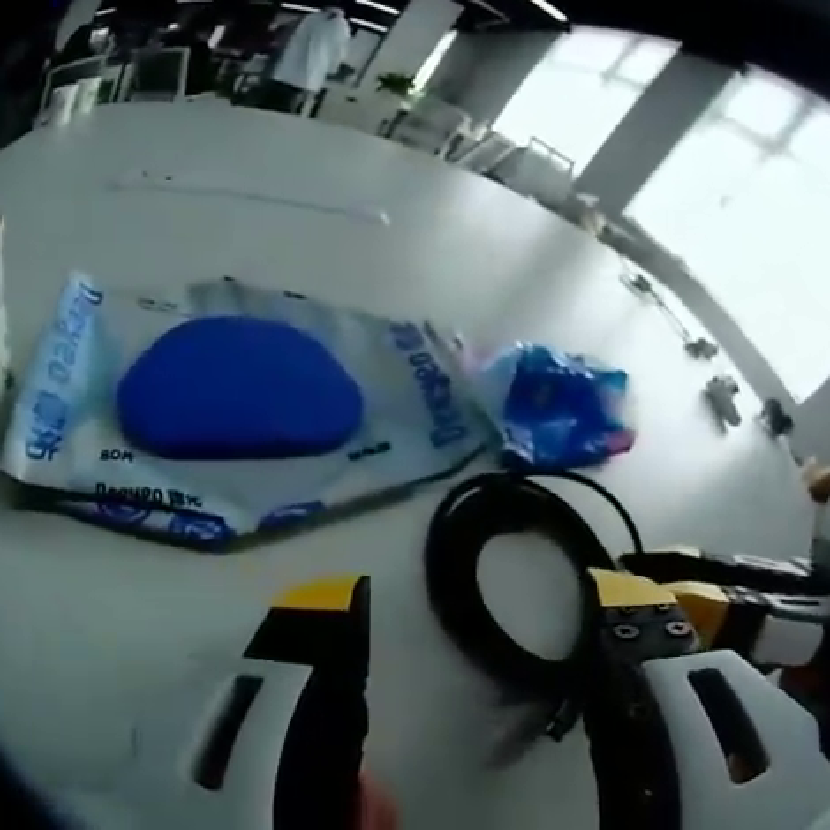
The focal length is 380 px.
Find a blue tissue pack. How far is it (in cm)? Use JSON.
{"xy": [560, 407], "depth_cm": 24.8}
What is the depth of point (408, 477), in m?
0.151
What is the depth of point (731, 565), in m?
0.162
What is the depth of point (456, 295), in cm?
30.3
